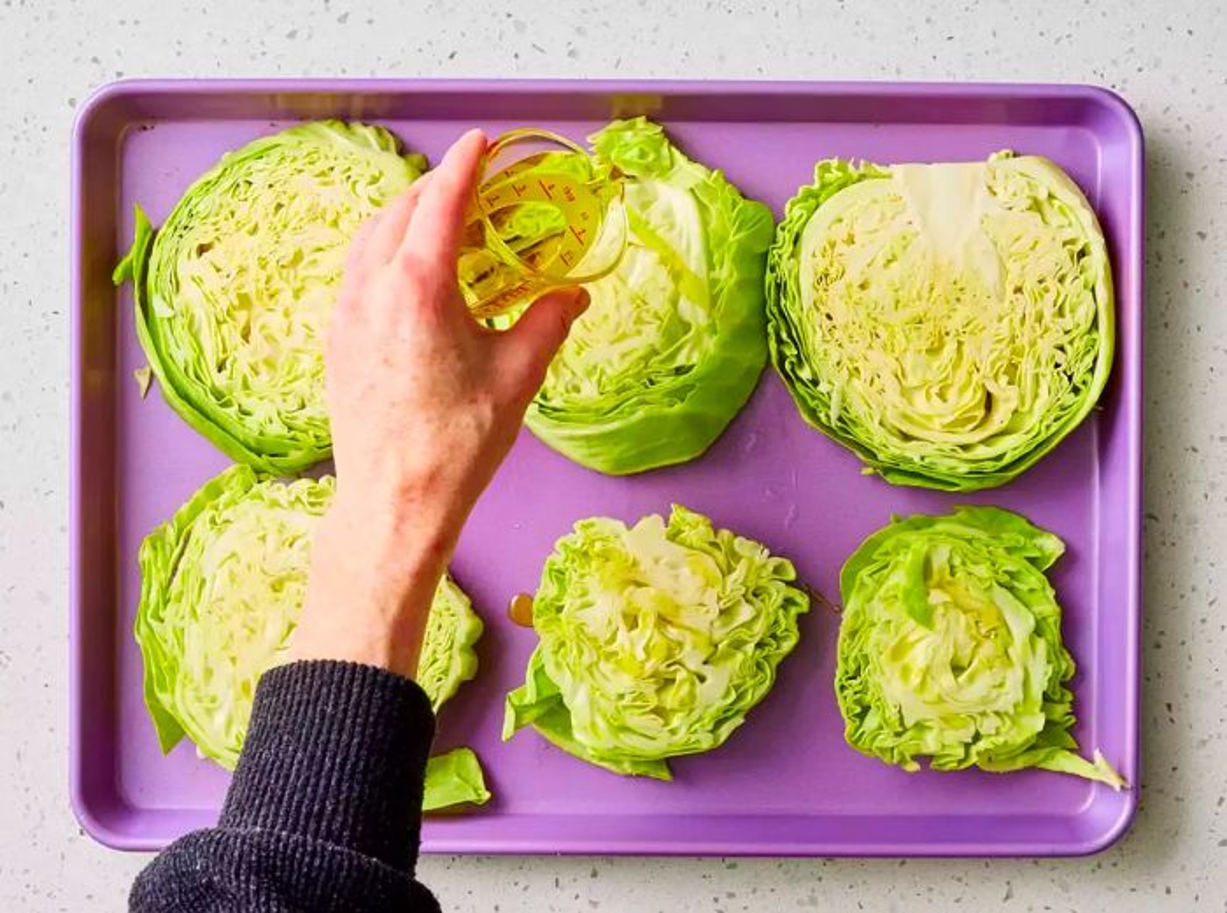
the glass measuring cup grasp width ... 63 millimetres
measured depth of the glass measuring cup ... 640 millimetres
